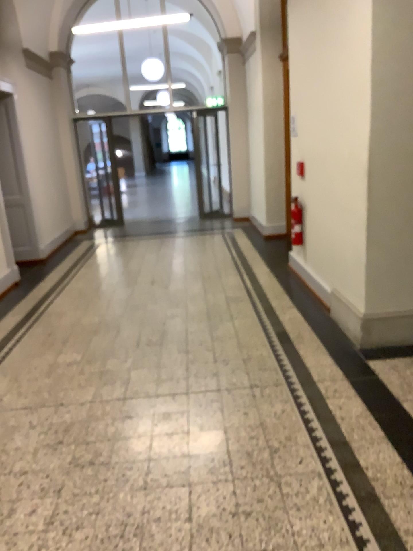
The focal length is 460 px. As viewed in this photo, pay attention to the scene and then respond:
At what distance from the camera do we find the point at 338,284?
12.4 feet

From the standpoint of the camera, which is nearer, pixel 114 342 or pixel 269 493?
pixel 269 493

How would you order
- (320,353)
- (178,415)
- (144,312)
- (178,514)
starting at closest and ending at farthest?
(178,514), (178,415), (320,353), (144,312)

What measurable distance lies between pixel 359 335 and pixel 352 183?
110cm

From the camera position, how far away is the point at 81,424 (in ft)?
8.75

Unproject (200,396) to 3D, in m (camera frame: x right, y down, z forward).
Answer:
(-0.03, 0.79, 2.88)

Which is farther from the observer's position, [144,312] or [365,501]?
[144,312]

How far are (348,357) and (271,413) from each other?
882mm

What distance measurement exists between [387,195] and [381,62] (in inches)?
33.1

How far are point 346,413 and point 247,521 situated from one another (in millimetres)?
950

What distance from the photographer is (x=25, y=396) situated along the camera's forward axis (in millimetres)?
3039

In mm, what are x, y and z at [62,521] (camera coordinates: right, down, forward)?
(-611, 1073, 1974)

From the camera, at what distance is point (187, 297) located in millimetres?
4824

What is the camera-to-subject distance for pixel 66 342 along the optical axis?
3.87 meters

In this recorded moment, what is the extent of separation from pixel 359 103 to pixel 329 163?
2.60 feet

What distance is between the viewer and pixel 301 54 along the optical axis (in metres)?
4.50

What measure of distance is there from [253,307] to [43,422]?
224cm

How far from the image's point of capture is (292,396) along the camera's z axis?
2.80 meters

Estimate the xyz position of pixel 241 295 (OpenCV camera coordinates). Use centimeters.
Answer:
(36, 26, 477)

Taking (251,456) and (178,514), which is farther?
(251,456)

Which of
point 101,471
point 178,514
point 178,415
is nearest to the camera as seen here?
point 178,514

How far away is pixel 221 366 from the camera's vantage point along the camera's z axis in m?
3.26

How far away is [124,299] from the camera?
486 centimetres
